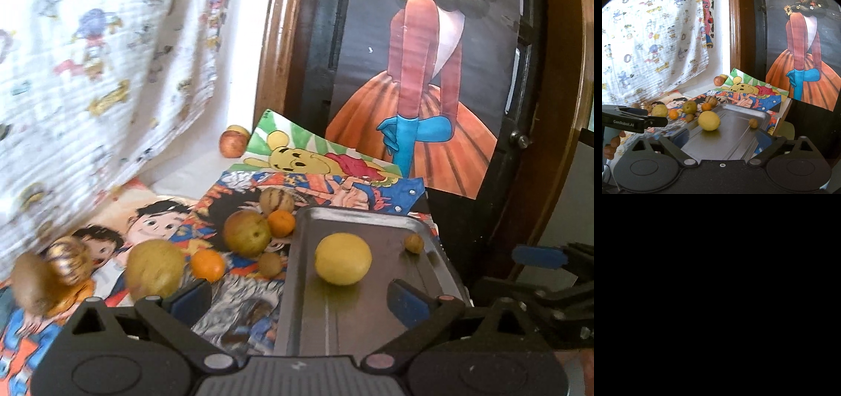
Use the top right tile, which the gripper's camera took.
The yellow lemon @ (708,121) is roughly 6 centimeters across.
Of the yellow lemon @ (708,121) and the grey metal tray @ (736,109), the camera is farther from the grey metal tray.
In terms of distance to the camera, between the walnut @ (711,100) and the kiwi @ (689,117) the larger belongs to the walnut.
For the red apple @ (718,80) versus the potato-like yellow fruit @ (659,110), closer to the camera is the potato-like yellow fruit.
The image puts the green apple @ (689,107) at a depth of 36 centimeters.
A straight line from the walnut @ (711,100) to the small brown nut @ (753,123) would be 18 centimeters long.
